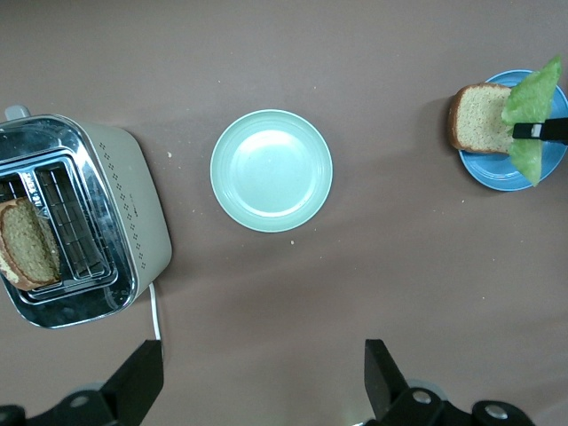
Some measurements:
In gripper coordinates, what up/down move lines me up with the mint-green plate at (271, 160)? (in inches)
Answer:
The up/down offset of the mint-green plate at (271, 160) from the tool axis, in the gripper's own frame, is 4.7 in up.
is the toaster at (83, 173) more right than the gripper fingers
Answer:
Nope.
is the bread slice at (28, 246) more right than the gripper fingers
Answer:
Nope.
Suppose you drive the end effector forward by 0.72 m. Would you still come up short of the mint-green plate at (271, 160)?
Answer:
Nope.
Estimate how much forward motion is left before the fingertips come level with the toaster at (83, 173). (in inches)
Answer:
The fingertips would come level with the toaster at (83, 173) after a forward move of 9.3 in.
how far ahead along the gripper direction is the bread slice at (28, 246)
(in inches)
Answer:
The along-axis distance from the fingertips to the bread slice at (28, 246) works out to 9.0 in.
